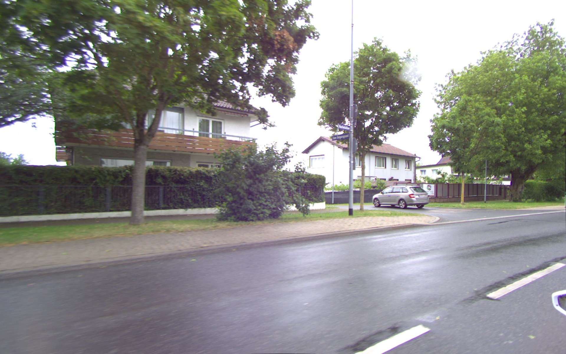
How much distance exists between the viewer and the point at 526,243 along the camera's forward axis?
667cm

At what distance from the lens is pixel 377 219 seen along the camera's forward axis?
925cm

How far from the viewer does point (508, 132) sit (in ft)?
78.4

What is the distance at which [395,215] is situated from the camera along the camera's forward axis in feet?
34.7

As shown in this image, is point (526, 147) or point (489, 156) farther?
point (489, 156)

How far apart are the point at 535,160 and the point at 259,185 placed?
26518 millimetres

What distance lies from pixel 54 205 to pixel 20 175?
1.38 meters

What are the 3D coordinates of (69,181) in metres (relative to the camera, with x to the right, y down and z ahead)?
(-7.92, 0.08, 10.66)

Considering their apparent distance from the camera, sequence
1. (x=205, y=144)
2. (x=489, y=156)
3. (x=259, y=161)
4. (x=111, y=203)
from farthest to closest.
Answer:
(x=489, y=156), (x=205, y=144), (x=111, y=203), (x=259, y=161)

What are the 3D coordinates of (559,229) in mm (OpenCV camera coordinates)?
(8348, 1488, 8842)

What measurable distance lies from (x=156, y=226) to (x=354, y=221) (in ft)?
18.4

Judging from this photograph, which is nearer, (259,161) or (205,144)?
(259,161)

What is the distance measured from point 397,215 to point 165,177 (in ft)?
31.8

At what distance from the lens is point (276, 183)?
10271 millimetres

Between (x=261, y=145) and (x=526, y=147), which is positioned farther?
(x=526, y=147)

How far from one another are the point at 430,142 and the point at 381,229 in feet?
52.3

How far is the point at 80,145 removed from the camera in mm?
14421

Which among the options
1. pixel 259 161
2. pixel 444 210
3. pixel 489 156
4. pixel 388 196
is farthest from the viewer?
pixel 489 156

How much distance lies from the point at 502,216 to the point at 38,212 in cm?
1749

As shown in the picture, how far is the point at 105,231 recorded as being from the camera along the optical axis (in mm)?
6617

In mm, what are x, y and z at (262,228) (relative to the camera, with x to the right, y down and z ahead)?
(-556, 1191, 7245)

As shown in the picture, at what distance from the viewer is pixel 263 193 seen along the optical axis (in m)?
10.3

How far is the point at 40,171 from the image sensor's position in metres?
10.2
